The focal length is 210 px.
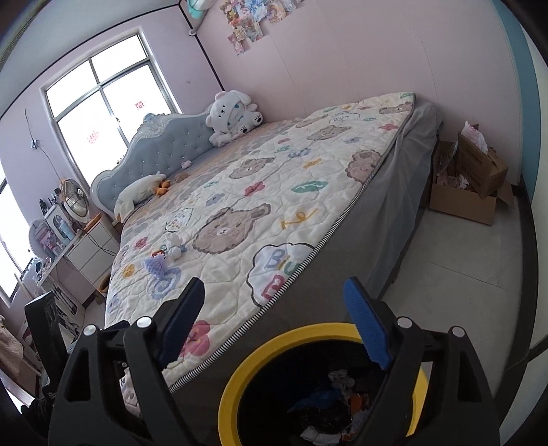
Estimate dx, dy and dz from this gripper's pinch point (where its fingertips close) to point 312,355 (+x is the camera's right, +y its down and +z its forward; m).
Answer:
(0.057, 0.171, 0.149)

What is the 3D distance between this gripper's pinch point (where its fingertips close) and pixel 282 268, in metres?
0.236

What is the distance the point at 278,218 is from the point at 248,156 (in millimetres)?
780

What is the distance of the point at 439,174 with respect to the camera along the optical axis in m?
0.983

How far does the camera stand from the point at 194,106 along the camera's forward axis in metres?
2.208

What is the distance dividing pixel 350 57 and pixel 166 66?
216.0cm

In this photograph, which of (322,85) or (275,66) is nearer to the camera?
(322,85)

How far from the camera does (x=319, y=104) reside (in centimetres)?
159.2

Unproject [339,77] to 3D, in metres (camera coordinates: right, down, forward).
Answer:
(0.484, -1.100, 1.269)

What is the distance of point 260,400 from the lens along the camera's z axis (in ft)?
0.833

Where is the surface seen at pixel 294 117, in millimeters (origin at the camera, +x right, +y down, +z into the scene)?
(185, -1046, 1914)

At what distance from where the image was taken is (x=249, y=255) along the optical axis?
42.1 cm

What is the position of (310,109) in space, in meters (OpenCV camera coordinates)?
(0.318, -1.025, 1.703)

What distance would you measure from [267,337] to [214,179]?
894mm

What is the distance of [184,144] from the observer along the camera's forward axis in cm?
212.4

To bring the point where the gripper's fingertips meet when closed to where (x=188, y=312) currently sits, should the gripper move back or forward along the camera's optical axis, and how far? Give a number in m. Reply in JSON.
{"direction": "back", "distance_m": 0.037}

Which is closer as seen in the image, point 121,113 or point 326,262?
point 326,262

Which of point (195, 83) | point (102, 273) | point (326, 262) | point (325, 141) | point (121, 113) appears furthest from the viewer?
point (195, 83)

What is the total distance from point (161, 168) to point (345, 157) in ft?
6.819

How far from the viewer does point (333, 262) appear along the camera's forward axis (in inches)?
15.72

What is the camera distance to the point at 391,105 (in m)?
0.947

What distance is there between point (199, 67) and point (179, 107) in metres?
0.631

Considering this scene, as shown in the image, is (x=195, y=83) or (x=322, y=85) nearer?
(x=322, y=85)

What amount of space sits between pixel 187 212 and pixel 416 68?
151.3 cm

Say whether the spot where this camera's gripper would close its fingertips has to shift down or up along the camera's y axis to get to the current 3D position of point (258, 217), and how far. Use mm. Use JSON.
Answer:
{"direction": "up", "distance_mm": 51}

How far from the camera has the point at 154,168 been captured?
1979 mm

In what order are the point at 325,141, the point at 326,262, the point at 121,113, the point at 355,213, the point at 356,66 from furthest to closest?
the point at 121,113
the point at 356,66
the point at 325,141
the point at 355,213
the point at 326,262
